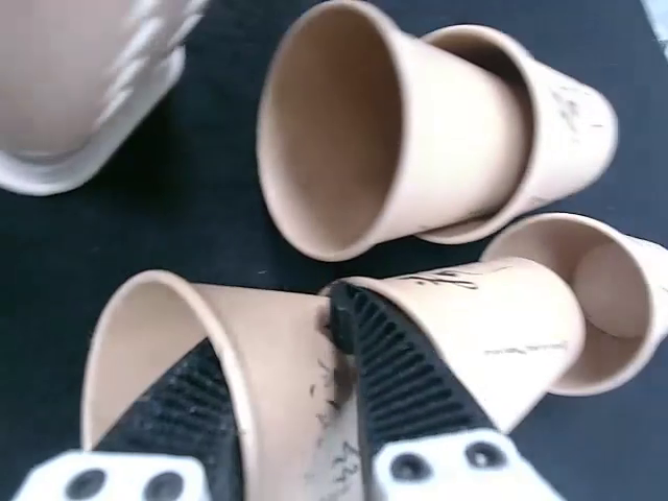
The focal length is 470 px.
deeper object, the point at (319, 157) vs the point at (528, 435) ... The point at (528, 435)
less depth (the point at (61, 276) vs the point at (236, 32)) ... The point at (61, 276)
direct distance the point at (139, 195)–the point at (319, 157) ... 6.5 centimetres
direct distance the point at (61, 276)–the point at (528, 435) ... 23.7 centimetres
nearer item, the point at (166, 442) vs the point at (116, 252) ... The point at (166, 442)
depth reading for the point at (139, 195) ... 16.0 centimetres
